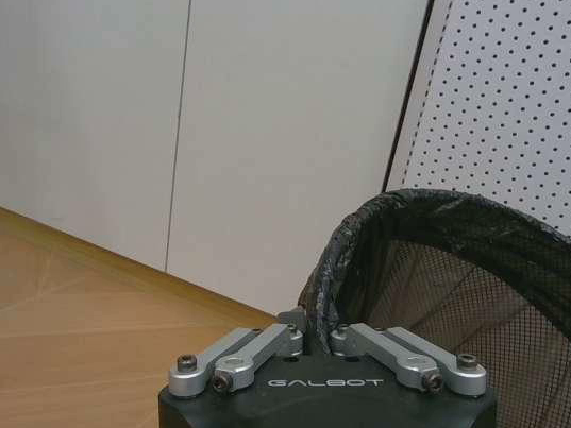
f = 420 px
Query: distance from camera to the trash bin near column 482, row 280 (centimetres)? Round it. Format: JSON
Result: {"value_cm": 27}
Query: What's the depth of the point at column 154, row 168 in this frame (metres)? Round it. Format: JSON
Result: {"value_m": 0.83}
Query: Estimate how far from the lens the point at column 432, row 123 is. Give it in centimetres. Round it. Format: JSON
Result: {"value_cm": 57}
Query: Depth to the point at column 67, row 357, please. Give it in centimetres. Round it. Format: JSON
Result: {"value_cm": 70}
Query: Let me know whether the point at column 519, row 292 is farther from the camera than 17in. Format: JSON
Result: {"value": false}
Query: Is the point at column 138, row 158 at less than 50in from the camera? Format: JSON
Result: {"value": true}
